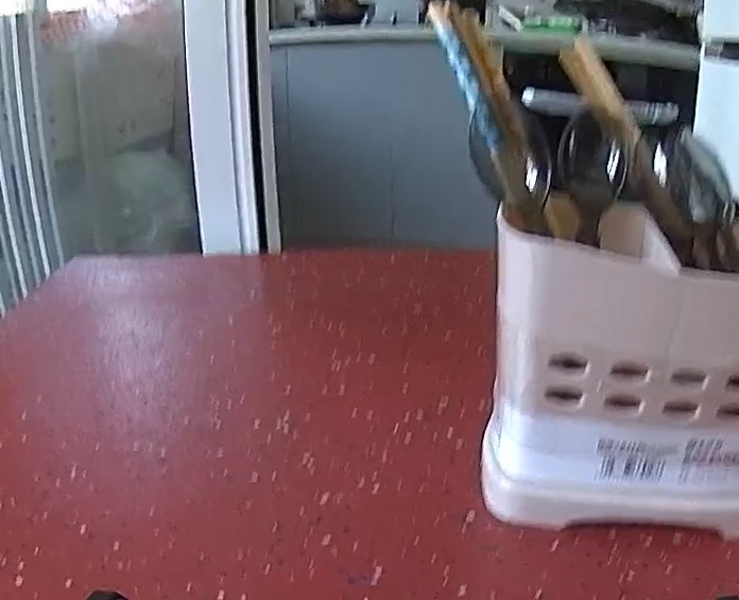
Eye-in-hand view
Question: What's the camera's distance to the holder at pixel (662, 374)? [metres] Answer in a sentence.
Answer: The camera sees the holder at pixel (662, 374) at a depth of 0.237 metres.

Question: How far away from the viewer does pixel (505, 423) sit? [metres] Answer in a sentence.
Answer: From the viewpoint of this photo, pixel (505, 423) is 0.276 metres away.

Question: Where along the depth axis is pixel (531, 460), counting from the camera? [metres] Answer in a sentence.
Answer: The picture puts pixel (531, 460) at a depth of 0.271 metres.

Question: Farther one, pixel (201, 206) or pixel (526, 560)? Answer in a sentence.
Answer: Looking at pixel (201, 206) and pixel (526, 560), the one further back is pixel (201, 206).

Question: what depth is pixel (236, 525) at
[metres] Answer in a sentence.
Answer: Pixel (236, 525) has a depth from the camera of 0.286 metres.

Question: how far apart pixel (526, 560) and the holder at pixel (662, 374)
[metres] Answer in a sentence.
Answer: The distance of pixel (526, 560) from the holder at pixel (662, 374) is about 0.098 metres.

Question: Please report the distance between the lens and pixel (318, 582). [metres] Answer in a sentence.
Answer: The range from the camera to pixel (318, 582) is 0.253 metres.

